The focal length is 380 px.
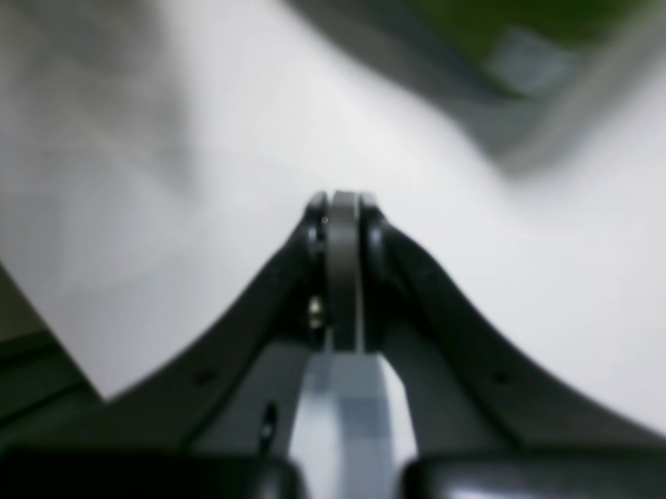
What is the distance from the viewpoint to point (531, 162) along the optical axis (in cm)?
12.2

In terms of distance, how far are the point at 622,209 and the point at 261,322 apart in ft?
0.39

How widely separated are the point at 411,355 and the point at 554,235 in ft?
0.25

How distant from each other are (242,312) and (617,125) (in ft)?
0.42

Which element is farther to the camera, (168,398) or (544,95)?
(544,95)

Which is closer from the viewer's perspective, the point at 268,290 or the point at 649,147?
the point at 268,290

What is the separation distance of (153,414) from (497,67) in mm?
131

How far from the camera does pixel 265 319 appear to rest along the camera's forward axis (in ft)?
0.24

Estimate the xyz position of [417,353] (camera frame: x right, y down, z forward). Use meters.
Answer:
(0.017, 0.020, 0.074)

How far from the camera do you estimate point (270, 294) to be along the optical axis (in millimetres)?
79

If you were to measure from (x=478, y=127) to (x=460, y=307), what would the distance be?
0.08 metres

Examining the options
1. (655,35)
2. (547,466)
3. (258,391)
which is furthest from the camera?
(655,35)

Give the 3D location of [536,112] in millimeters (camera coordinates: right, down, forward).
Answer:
(67, -45, 122)

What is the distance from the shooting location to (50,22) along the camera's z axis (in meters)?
0.14

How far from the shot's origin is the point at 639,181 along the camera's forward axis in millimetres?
117

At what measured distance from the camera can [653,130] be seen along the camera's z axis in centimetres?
11.6

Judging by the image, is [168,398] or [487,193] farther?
[487,193]

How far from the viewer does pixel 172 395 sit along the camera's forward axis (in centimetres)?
5.5

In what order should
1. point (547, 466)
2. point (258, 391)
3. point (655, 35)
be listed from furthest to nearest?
point (655, 35), point (258, 391), point (547, 466)

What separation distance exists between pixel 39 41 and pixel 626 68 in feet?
0.65

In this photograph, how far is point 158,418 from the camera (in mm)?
50

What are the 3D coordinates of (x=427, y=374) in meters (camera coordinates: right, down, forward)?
(0.018, 0.023, 0.070)

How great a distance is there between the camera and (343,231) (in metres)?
0.09
